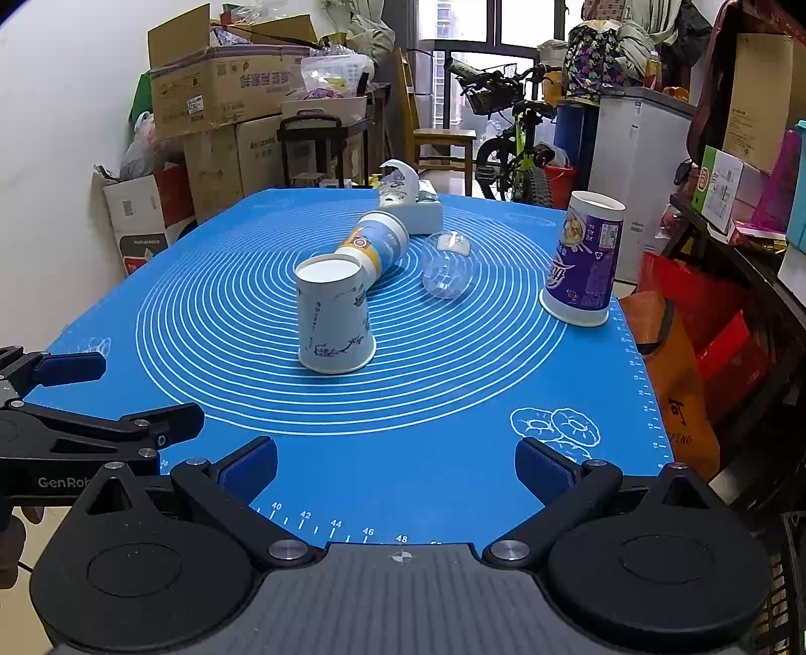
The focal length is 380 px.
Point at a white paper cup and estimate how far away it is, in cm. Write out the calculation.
Pixel: (337, 342)
Edge pixels: (333, 254), (338, 373)
Size in the image = √((338 - 333)² + (373 - 254)²) = 119 px
Actual size ≈ 9.5 cm
Distance = focal length × actual size / size in the image = 380 × 9.5 / 119 = 30.3 cm
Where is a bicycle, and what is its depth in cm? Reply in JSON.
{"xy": [524, 157], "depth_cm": 102.8}
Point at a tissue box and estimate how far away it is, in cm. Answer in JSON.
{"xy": [421, 217], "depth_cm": 50.6}
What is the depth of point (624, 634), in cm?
3.3
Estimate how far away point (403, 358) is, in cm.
31.5
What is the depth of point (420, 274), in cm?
43.1
